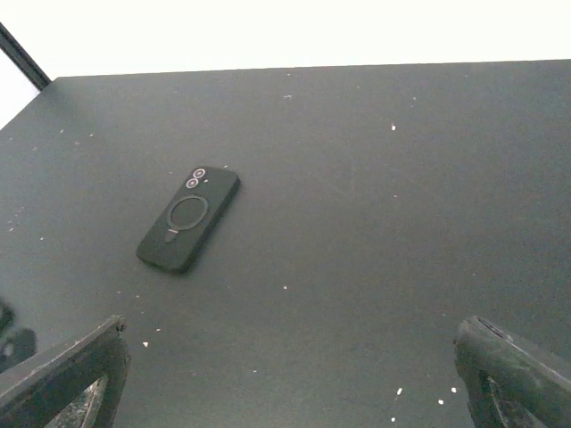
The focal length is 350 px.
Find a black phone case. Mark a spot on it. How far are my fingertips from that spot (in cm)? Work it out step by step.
Where the fingertips would meet: at (292, 336), depth ≈ 9.6 cm
Black phone case: at (169, 249), depth ≈ 40.7 cm
Ahead = object depth - fingertip depth = 40.7 - 9.6 = 31.1 cm
Right of the fingertips ≈ -13.3 cm
Down from the fingertips ≈ 0.6 cm
Distance = sqrt(ahead^2 + right^2 + down^2) = sqrt(31.1^2 + (-13.3)^2 + 0.6^2) = 33.8 cm
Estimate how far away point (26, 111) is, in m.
0.753
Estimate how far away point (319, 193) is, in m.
0.413
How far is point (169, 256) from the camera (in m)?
0.401
